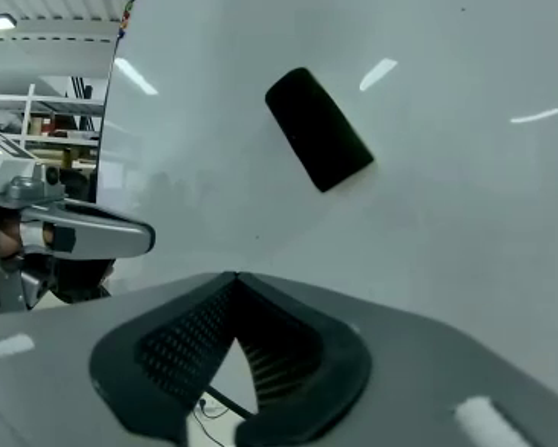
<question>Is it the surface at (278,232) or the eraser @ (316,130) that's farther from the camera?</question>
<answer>the surface at (278,232)</answer>
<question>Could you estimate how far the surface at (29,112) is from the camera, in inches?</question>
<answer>61.9in</answer>
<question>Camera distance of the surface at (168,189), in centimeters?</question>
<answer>34.3cm</answer>
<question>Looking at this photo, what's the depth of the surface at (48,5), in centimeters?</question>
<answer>109.4cm</answer>
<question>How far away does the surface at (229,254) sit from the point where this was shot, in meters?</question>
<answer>0.290m</answer>
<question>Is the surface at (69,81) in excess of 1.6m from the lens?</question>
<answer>yes</answer>
